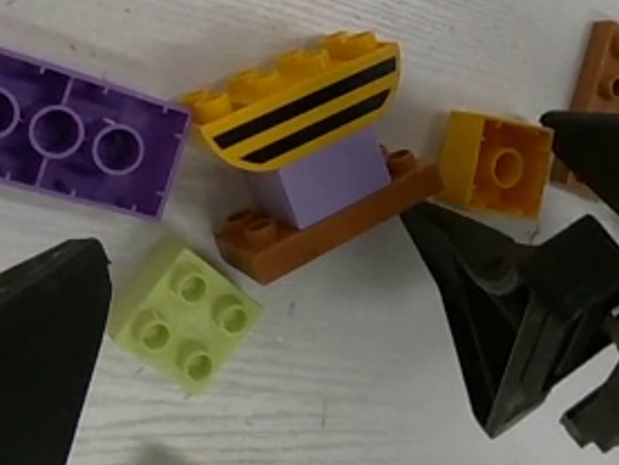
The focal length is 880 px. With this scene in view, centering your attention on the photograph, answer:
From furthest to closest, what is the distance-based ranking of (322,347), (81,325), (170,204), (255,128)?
(322,347)
(170,204)
(255,128)
(81,325)

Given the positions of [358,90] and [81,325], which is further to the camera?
[358,90]

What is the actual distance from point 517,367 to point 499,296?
18mm

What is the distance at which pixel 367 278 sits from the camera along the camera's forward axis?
295 millimetres

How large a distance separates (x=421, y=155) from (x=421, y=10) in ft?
0.160

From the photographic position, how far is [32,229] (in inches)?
9.71

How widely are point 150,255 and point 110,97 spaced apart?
0.052 meters

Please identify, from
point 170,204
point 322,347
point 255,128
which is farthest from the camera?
point 322,347

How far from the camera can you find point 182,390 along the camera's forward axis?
0.900 feet

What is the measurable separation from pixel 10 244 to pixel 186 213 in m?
0.049

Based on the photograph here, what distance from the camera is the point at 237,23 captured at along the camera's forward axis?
25.9 cm

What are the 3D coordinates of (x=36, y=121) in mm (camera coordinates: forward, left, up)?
(223, 68, 28)

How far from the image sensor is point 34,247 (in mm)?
248

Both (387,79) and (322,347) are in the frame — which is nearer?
(387,79)

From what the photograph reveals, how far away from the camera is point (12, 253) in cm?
24.6

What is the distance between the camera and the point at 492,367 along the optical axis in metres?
0.250

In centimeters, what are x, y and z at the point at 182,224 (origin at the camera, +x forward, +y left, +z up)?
(26.4, 3.7, 0.3)

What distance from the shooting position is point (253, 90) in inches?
9.42

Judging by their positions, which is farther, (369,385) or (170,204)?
(369,385)

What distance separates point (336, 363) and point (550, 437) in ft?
0.346

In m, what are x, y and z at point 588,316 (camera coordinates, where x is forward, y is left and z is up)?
(0.181, -0.059, -0.018)

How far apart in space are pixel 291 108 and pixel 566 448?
0.196 metres

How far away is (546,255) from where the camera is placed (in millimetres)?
184
